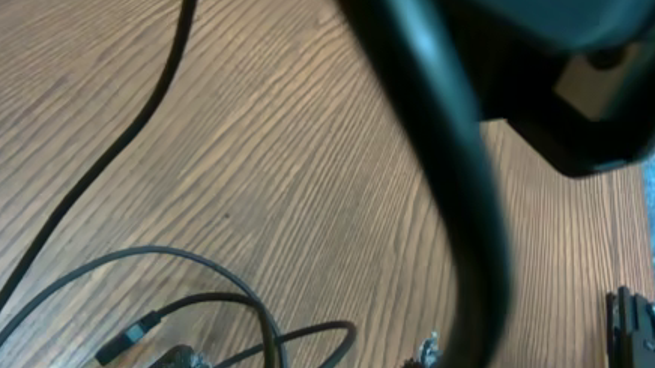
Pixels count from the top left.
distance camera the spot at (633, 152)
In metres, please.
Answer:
About 0.073 m.
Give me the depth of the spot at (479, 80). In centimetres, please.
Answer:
Roughly 7.9 cm from the viewpoint.
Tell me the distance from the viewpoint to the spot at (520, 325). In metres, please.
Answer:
Close to 0.390 m.
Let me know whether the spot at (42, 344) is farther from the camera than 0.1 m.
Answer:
yes
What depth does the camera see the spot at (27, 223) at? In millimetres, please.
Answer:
It's about 292 mm away.
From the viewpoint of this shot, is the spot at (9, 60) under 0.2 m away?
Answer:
no
